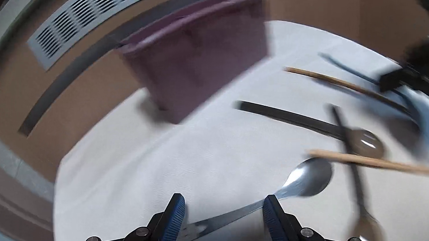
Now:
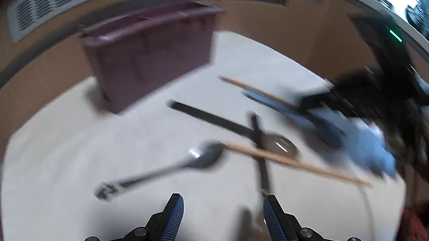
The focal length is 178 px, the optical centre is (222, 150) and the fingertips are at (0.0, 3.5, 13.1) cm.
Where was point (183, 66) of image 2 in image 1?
[241, 62]
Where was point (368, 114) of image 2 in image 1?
out of view
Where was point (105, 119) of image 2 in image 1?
[163, 131]
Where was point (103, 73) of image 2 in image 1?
[151, 82]
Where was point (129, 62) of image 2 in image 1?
[179, 65]
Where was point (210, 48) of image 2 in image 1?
[265, 39]
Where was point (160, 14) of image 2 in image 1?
[201, 9]
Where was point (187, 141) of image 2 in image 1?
[265, 147]
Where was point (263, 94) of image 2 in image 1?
[334, 82]
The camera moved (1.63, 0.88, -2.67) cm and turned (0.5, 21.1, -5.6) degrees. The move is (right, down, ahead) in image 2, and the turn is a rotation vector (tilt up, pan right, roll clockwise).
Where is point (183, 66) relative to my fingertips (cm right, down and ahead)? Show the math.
Same point in image 1: (241, 62)
Lens distortion: too large to triangulate
Depth ≈ 23.2 cm
Right of the camera ≈ -5.7 cm
Down from the camera ≈ -12.1 cm
From the fingertips = (right, down, depth) - fingertips = (-5.7, -12.1, 23.2) - (0.0, 3.5, 13.1) = (-5.7, -15.6, 10.1) cm
Between the fingers? no
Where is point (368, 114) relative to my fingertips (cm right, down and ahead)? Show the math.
Same point in image 1: out of view, so can't triangulate
Depth ≈ 12.0 cm
Right of the camera ≈ 13.5 cm
Down from the camera ≈ -3.3 cm
From the fingertips = (right, down, depth) - fingertips = (13.5, -3.3, 12.0) - (0.0, 3.5, 13.1) = (13.5, -6.8, -1.1) cm
Between the fingers? no
